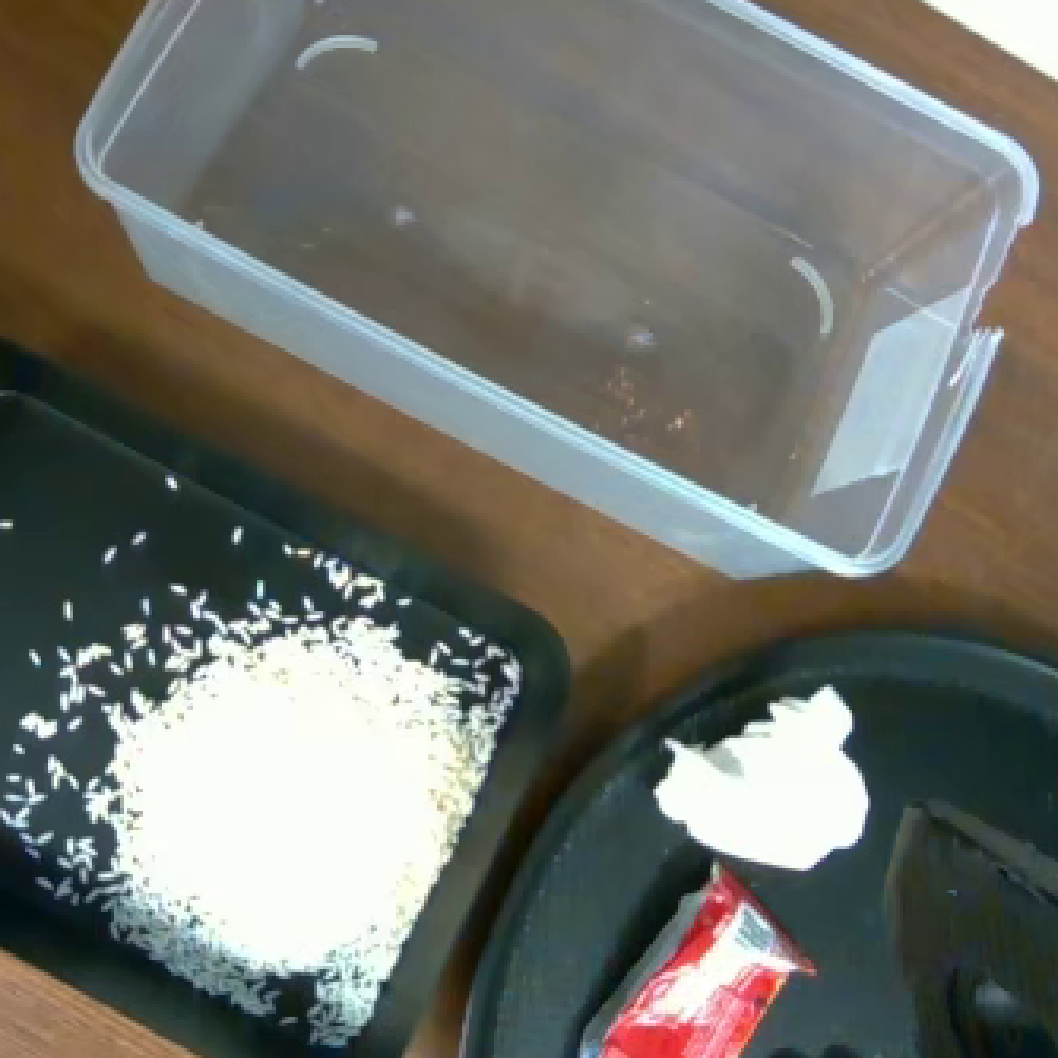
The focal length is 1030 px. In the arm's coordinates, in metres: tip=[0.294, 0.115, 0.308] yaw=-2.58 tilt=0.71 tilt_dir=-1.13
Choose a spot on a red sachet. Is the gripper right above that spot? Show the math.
Red sachet: at (682, 1018)
Where the gripper would land: (316, 783)
Offset right in the picture ≈ 0.138 m
Offset up in the picture ≈ -0.085 m
Picture right, in the arm's axes = (cos(yaw), sin(yaw)) = (cos(-2.58), sin(-2.58)) = (-0.846, -0.533)
Picture up, in the arm's axes = (-sin(yaw), cos(yaw)) = (0.533, -0.846)
Move = offset right × picture right + offset up × picture up = 0.138 × (-0.846, -0.533) + (-0.085) × (0.533, -0.846) = (-0.162, -0.002) m
Target = tip + move = (0.294, 0.115) + (-0.162, -0.002) = (0.132, 0.113) m
Length of the move = √((-0.162)² + (-0.002)²) = 0.162 m
Lined up (within 0.02 m)? 0.162 ≥ 0.02, so no
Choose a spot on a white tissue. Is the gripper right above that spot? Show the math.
White tissue: at (764, 796)
Where the gripper would land: (316, 783)
Offset right in the picture ≈ 0.164 m
Offset up in the picture ≈ -0.004 m
Picture right, in the arm's axes = (cos(yaw), sin(yaw)) = (cos(-2.58), sin(-2.58)) = (-0.846, -0.533)
Picture up, in the arm's axes = (-sin(yaw), cos(yaw)) = (0.533, -0.846)
Move = offset right × picture right + offset up × picture up = 0.164 × (-0.846, -0.533) + (-0.004) × (0.533, -0.846) = (-0.141, -0.084) m
Target = tip + move = (0.294, 0.115) + (-0.141, -0.084) = (0.153, 0.031) m
Length of the move = √((-0.141)² + (-0.084)²) = 0.164 m
Lined up (within 0.02 m)? 0.164 ≥ 0.02, so no
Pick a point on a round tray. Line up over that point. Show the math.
Round tray: at (989, 733)
Where the gripper would land: (316, 783)
Offset right in the picture ≈ 0.282 m
Offset up in the picture ≈ 0.021 m
Picture right, in the arm's axes = (cos(yaw), sin(yaw)) = (cos(-2.58), sin(-2.58)) = (-0.846, -0.533)
Picture up, in the arm's axes = (-sin(yaw), cos(yaw)) = (0.533, -0.846)
Move = offset right × picture right + offset up × picture up = 0.282 × (-0.846, -0.533) + 0.021 × (0.533, -0.846) = (-0.227, -0.168) m
Target = tip + move = (0.294, 0.115) + (-0.227, -0.168) = (0.067, -0.053) m
Length of the move = √((-0.227)² + (-0.168)²) = 0.282 m
Lined up before the move (within 0.02 m)? 0.282 ≥ 0.02, so no
